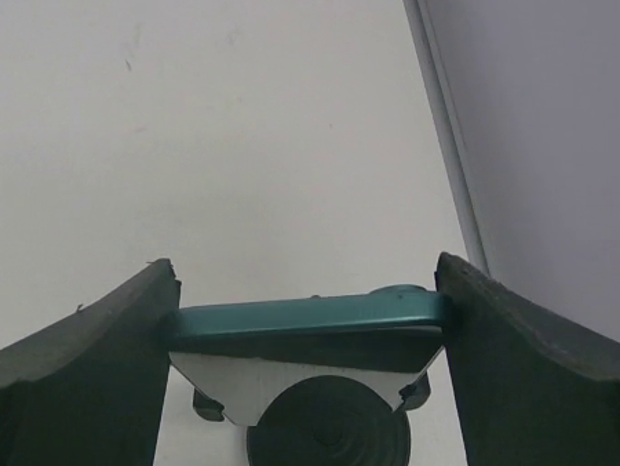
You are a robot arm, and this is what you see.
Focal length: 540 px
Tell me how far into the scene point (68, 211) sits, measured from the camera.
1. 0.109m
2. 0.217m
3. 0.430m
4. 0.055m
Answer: 3
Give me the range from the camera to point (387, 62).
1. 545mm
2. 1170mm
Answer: 1
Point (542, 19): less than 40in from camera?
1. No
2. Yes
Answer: 2
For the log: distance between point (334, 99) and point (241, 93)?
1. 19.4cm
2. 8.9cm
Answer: 2
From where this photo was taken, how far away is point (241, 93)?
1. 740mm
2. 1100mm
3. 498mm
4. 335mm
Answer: 3
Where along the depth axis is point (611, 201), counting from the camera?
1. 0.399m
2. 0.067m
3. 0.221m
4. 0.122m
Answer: 1
